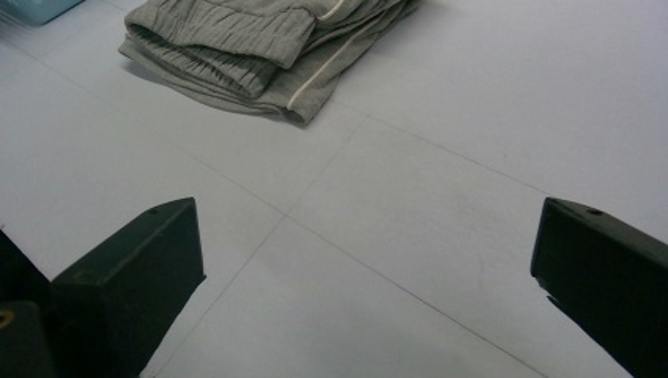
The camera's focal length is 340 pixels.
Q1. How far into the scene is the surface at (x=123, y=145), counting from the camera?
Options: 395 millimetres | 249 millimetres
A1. 249 millimetres

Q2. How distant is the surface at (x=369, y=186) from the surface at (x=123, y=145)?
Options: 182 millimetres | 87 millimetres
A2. 182 millimetres

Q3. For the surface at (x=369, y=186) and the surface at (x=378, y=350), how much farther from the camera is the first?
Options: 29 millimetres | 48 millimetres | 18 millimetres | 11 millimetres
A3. 48 millimetres

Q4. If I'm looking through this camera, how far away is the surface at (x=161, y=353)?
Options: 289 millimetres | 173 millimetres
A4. 173 millimetres

